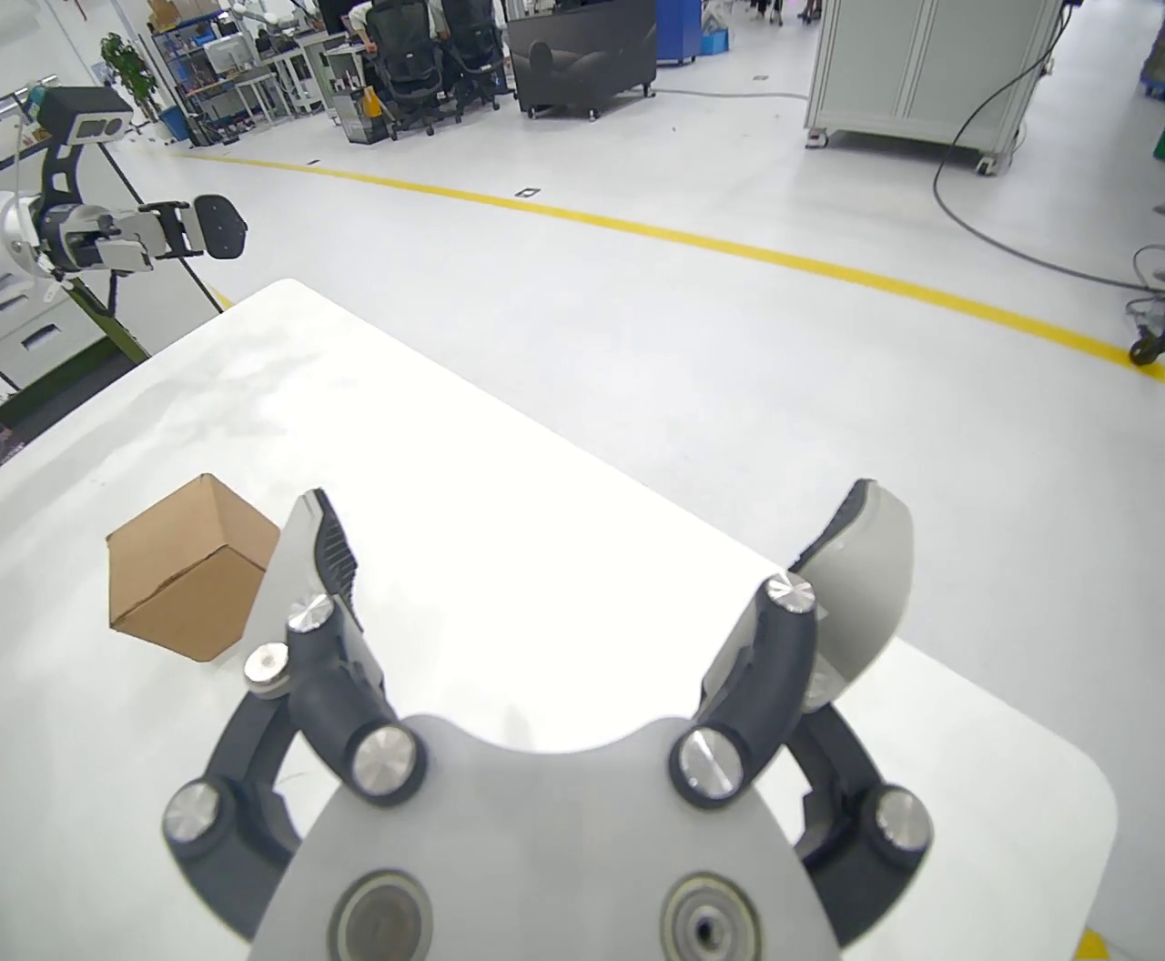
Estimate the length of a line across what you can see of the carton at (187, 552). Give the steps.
Real span: about 11.3 cm
Endpoints: (152, 642), (216, 479)
Span in the image = sqrt((216 - 152)^2 + (642 - 479)^2) = 175 px
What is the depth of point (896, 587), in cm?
8.0
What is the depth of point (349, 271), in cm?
200.7
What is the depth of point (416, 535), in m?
0.34
